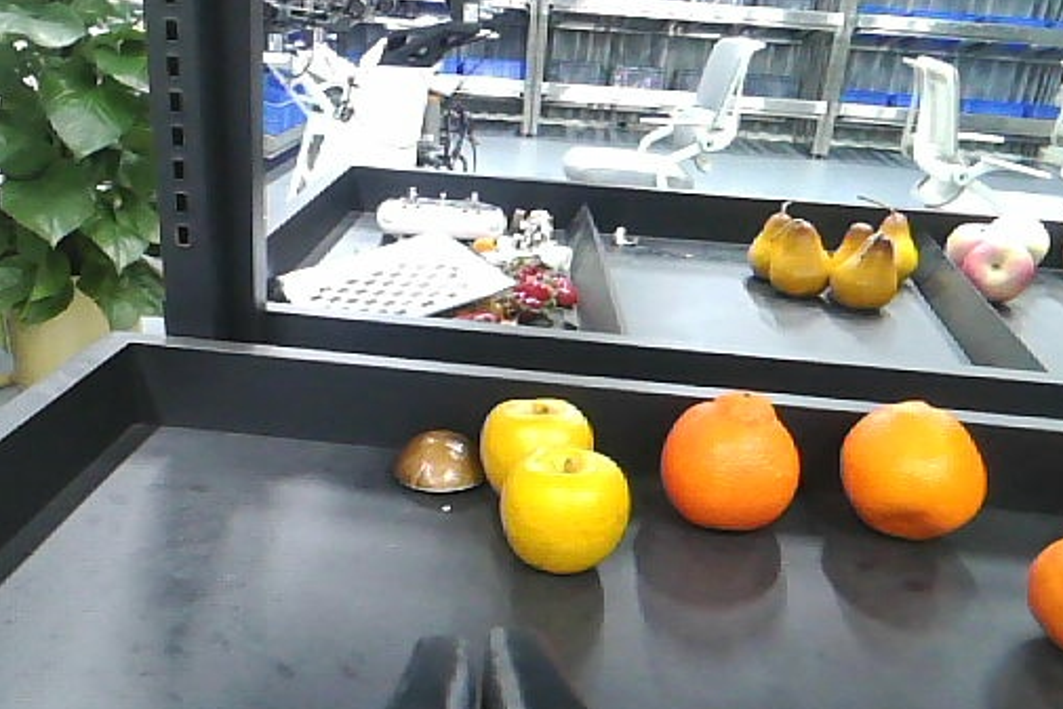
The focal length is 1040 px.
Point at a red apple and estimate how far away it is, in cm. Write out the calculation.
Location: (1000, 268)
Edge pixels: (978, 244), (1022, 289)
Size in the image = √((1022 − 978)² + (289 − 244)²) = 63 px
True size ≈ 8.5 cm
Depth = focal length × true size ÷ size in the image = 1040 × 8.5 ÷ 63 = 140.3 cm
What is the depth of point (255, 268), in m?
0.886
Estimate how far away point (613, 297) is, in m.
1.103
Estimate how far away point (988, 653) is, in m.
0.624
